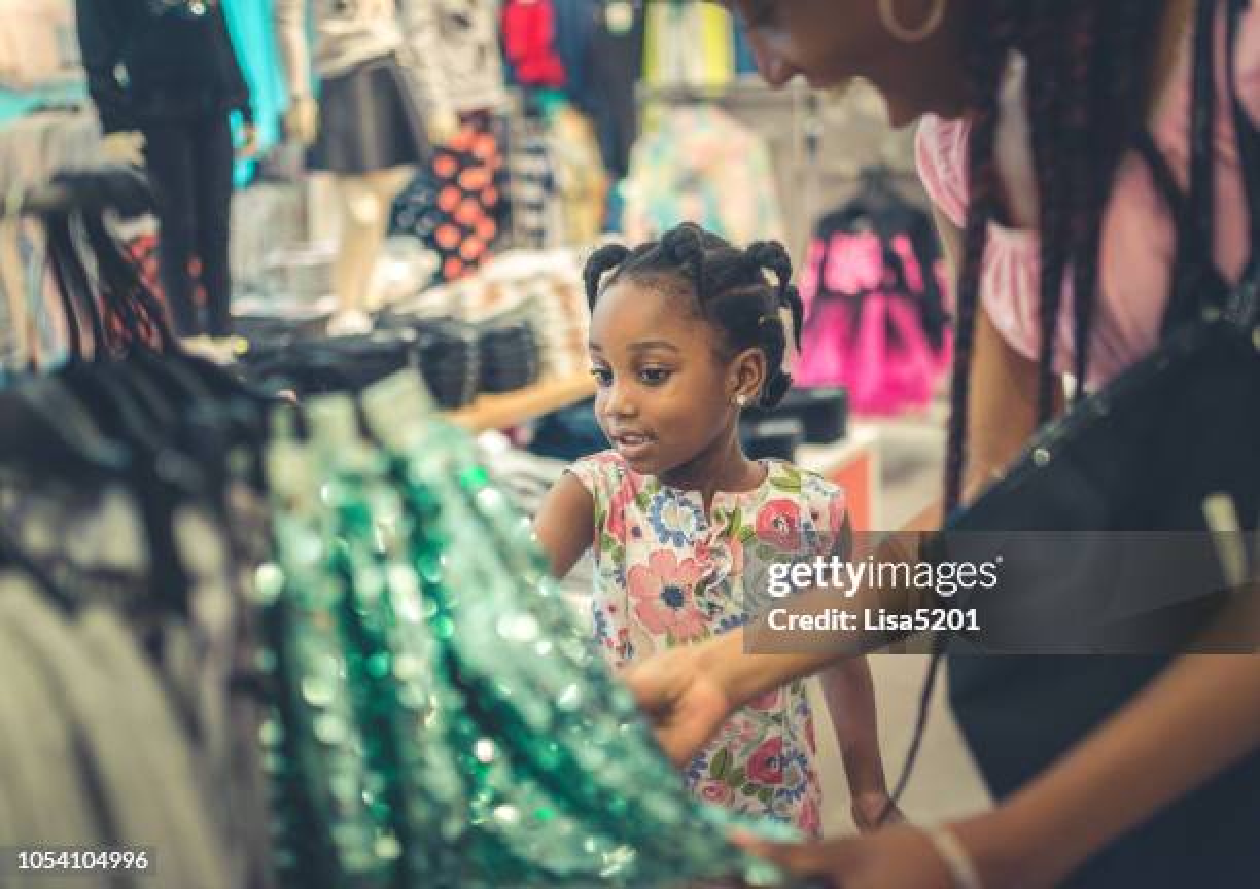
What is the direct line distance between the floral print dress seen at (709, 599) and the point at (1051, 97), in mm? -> ~610 mm.
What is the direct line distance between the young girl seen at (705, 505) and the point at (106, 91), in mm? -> ~756 mm.
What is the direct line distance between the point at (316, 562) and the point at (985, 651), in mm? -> ~590 mm.
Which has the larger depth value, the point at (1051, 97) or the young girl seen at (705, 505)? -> The young girl seen at (705, 505).
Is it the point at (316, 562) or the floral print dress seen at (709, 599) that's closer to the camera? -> The point at (316, 562).
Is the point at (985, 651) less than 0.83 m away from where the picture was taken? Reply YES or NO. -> NO.
